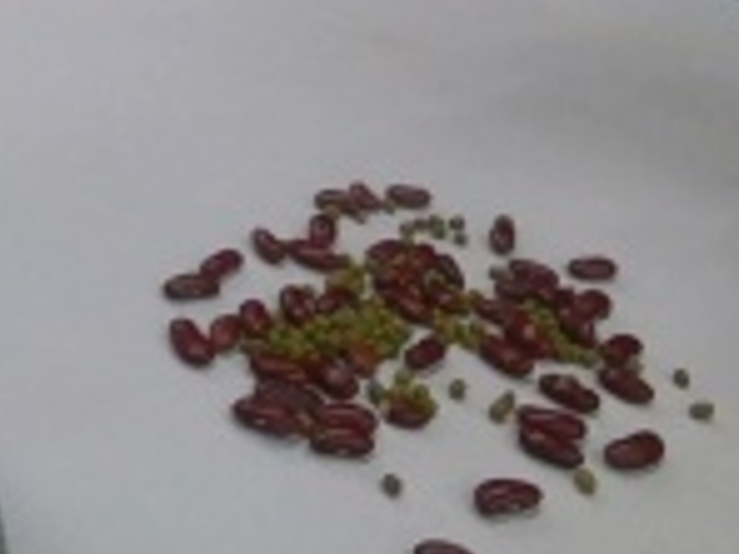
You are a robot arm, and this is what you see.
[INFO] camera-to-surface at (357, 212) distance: 35.0 cm.
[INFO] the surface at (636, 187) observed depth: 40.7 cm.
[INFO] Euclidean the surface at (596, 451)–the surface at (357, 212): 10.9 cm.
